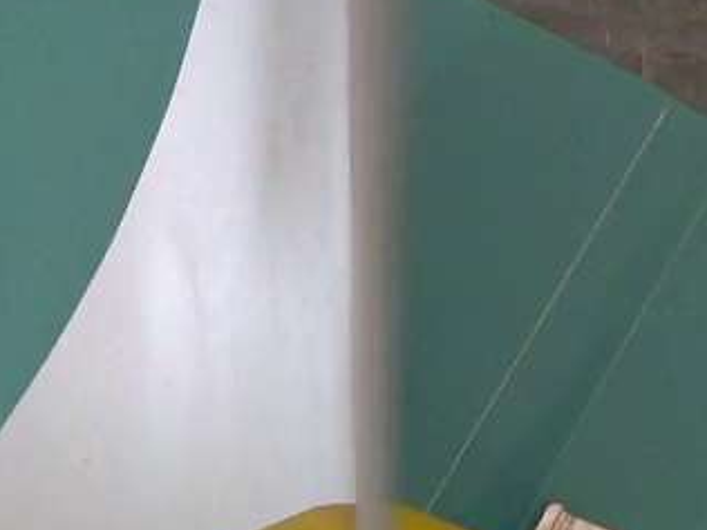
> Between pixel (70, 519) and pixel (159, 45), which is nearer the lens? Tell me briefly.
In the comparison between pixel (159, 45) and pixel (70, 519), the closer to the camera is pixel (70, 519).
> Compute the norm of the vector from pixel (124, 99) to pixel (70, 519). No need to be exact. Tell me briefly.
From pixel (124, 99) to pixel (70, 519) it is 11 centimeters.
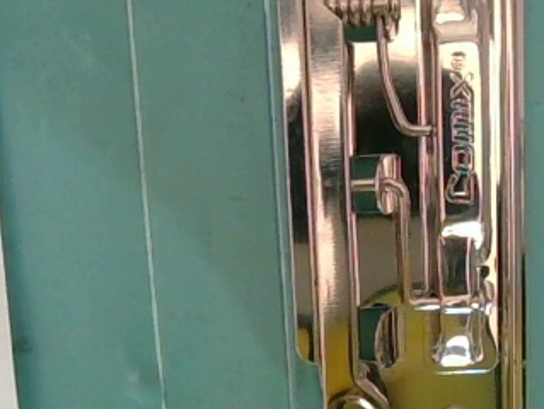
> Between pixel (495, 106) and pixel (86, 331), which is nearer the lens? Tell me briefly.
In the comparison between pixel (86, 331) and pixel (495, 106), the closer to the camera is pixel (495, 106).
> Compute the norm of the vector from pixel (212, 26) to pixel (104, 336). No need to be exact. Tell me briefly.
From pixel (212, 26) to pixel (104, 336) it is 5 centimeters.
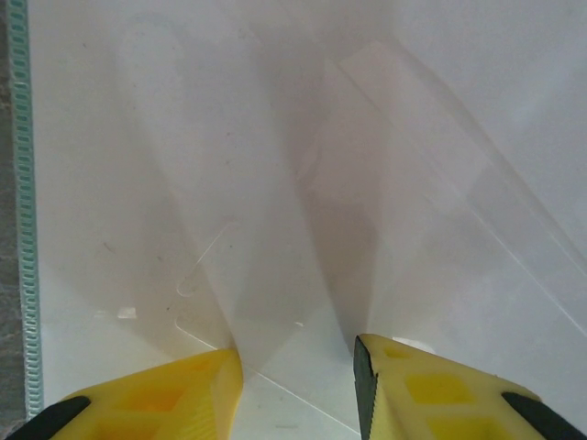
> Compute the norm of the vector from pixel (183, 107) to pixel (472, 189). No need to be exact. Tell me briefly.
From pixel (183, 107) to pixel (472, 189) it is 7 centimeters.
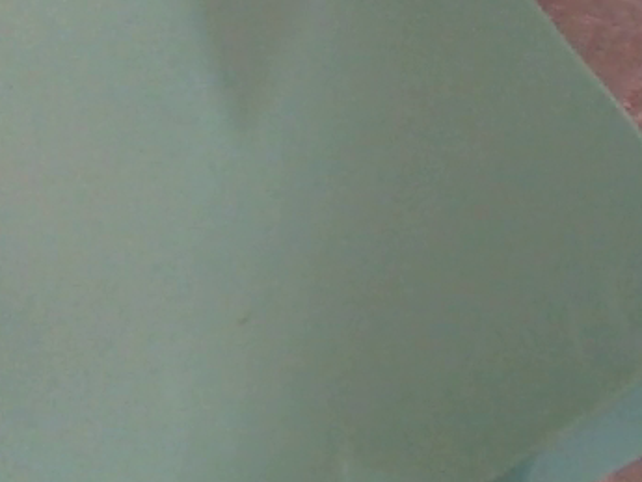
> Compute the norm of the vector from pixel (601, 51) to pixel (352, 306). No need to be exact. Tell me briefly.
From pixel (601, 51) to pixel (352, 306) it is 20 centimeters.
